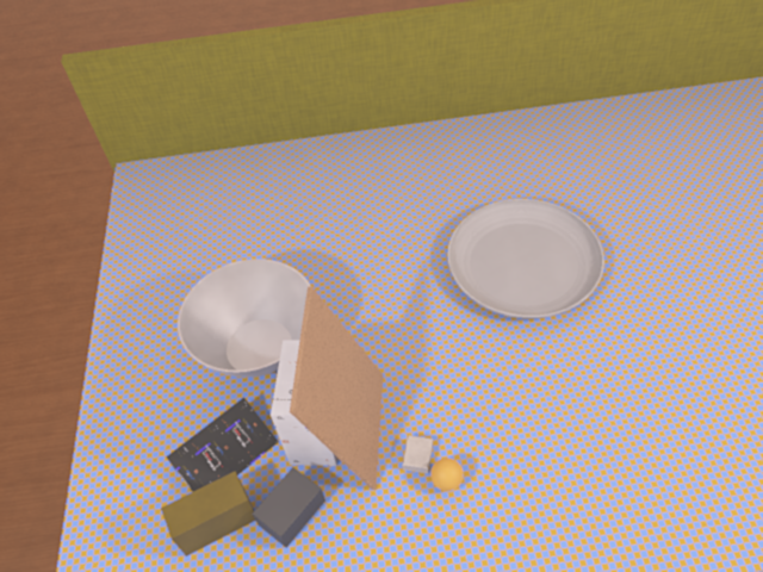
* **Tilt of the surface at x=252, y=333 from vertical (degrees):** 90°
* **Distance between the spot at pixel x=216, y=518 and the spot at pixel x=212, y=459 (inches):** 4.4 inches
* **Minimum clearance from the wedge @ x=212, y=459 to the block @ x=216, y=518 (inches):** 0.5 inches
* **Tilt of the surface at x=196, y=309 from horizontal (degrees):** 66°
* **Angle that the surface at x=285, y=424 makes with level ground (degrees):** 90°
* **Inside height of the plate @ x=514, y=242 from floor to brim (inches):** 0.9 inches
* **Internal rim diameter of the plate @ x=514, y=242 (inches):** 9.5 inches
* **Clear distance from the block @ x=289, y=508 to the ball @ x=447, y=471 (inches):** 5.7 inches
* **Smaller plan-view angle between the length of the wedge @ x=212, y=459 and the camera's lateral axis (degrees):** 42°
